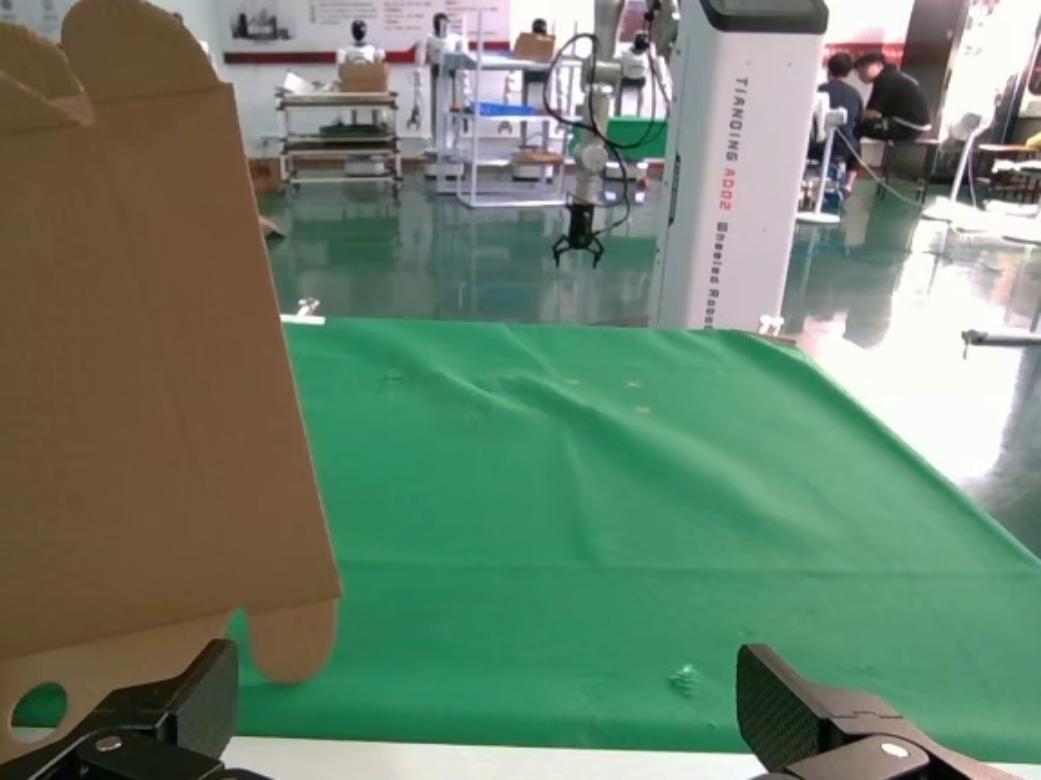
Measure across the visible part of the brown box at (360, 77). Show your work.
True span ≈ 34.4 cm
Edges: (341, 77), (388, 77)
Span in pixels = 388 − 341 = 47 px
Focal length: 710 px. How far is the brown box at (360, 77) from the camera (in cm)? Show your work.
Distance from the camera = focal length × true span / span in pixels = 710 × 34.4 / 47 = 519.7 cm
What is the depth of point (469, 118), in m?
5.22
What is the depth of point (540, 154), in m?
5.10
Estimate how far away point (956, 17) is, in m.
5.21
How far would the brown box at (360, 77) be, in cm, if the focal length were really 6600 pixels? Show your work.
Distance from the camera = focal length × true span / span in pixels = 6600 × 34.4 / 47 = 4830.6 cm
